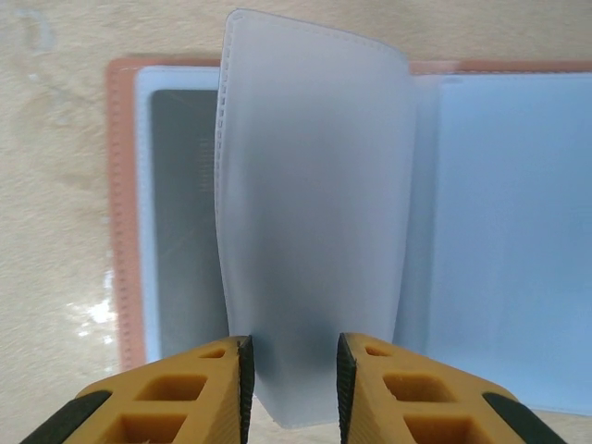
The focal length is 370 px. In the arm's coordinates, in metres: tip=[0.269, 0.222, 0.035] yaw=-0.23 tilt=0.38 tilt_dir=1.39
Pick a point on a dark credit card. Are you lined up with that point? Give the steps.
Dark credit card: pixel (180, 203)
Where the gripper would land: (297, 340)
Gap right in the picture ~ -0.035 m
Gap up in the picture ~ 0.037 m
Picture right, in the arm's axes = (cos(yaw), sin(yaw)) = (cos(-0.23), sin(-0.23)) = (0.974, -0.228)
Picture up, in the arm's axes = (-sin(yaw), cos(yaw)) = (0.228, 0.974)
Move = gap right * picture right + gap up * picture up = -0.035 * (0.974, -0.228) + 0.037 * (0.228, 0.974) = (-0.026, 0.044) m
Goal = tip + move = (0.269, 0.222) + (-0.026, 0.044) = (0.243, 0.266) m
Distance to move = sqrt((-0.026)**2 + 0.044**2) = 0.051 m
Lined up (within 0.02 m)? 0.051 >= 0.02, so no
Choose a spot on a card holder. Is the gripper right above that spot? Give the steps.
Card holder: pixel (119, 231)
Where the gripper would land: (297, 340)
Gap right in the picture ~ -0.057 m
Gap up in the picture ~ 0.028 m
Picture right, in the arm's axes = (cos(yaw), sin(yaw)) = (cos(-0.23), sin(-0.23)) = (0.974, -0.228)
Picture up, in the arm's axes = (-sin(yaw), cos(yaw)) = (0.228, 0.974)
Move = gap right * picture right + gap up * picture up = -0.057 * (0.974, -0.228) + 0.028 * (0.228, 0.974) = (-0.049, 0.040) m
Goal = tip + move = (0.269, 0.222) + (-0.049, 0.040) = (0.220, 0.262) m
Distance to move = sqrt((-0.049)**2 + 0.040**2) = 0.063 m
Lined up (within 0.02 m)? 0.063 >= 0.02, so no
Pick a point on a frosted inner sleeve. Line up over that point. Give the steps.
Frosted inner sleeve: pixel (314, 185)
Where the gripper would land: (297, 340)
Gap right in the picture ~ 0.005 m
Gap up in the picture ~ 0.042 m
Picture right, in the arm's axes = (cos(yaw), sin(yaw)) = (cos(-0.23), sin(-0.23)) = (0.974, -0.228)
Picture up, in the arm's axes = (-sin(yaw), cos(yaw)) = (0.228, 0.974)
Move = gap right * picture right + gap up * picture up = 0.005 * (0.974, -0.228) + 0.042 * (0.228, 0.974) = (0.014, 0.040) m
Goal = tip + move = (0.269, 0.222) + (0.014, 0.040) = (0.283, 0.262) m
Distance to move = sqrt(0.014**2 + 0.040**2) = 0.042 m
Lined up before the move (within 0.02 m)? 0.042 >= 0.02, so no
